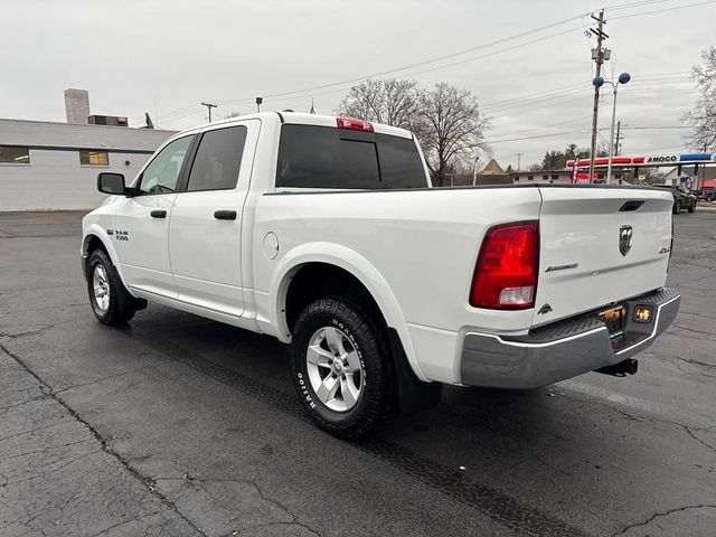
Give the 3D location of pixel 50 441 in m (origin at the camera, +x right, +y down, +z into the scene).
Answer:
(-1.89, 1.06, 3.23)

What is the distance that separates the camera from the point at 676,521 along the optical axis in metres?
2.51

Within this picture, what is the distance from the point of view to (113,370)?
4.46 meters

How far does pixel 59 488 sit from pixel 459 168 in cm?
6288

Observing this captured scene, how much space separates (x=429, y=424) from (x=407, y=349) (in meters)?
1.01

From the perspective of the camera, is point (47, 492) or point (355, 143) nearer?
point (47, 492)

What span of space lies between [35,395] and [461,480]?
3.17 meters

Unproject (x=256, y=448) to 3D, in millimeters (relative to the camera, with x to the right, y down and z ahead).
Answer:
(-610, 1081, 3164)

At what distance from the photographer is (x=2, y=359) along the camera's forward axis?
15.6 ft

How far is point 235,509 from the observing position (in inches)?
101

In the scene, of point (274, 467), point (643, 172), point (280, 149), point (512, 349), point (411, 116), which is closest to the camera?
point (512, 349)

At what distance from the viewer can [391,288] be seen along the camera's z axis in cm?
278

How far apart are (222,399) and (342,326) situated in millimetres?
1327

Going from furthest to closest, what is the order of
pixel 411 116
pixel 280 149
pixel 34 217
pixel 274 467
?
1. pixel 411 116
2. pixel 34 217
3. pixel 280 149
4. pixel 274 467

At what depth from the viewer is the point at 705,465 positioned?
302cm

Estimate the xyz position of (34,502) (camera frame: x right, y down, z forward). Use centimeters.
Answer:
(-161, 117, 262)

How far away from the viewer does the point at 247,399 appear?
12.7 ft

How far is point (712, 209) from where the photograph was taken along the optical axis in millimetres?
39250

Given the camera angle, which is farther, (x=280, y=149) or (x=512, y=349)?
(x=280, y=149)

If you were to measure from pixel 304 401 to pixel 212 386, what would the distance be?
1.03 metres

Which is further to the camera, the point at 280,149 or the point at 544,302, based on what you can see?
the point at 280,149

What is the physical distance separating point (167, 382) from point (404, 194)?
8.67ft

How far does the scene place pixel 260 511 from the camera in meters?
2.56
